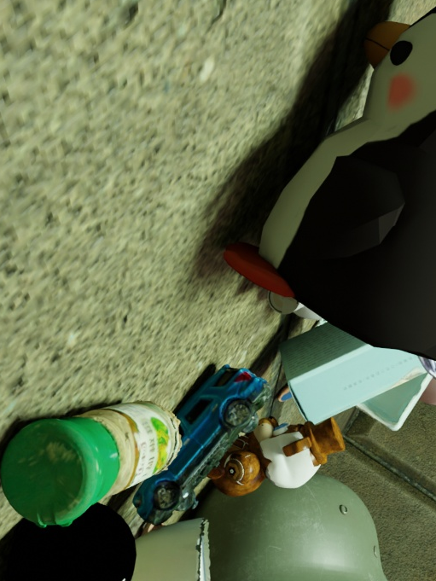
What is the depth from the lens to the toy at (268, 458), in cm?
62.6
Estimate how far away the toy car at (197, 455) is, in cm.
52.9
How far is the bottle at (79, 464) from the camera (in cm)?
35.9
